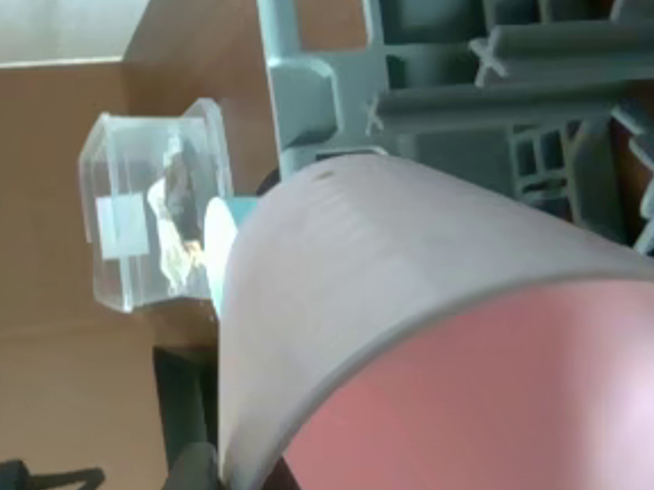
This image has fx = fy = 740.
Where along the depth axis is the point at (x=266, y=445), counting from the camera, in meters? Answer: about 0.079 m
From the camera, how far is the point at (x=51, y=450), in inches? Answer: about 43.5 in
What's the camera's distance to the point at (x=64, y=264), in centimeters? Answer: about 113.0 cm
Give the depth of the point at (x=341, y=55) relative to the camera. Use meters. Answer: about 0.259 m
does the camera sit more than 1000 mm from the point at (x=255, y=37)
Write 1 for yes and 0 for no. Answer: 0
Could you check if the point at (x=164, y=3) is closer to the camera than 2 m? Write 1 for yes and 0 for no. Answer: 1
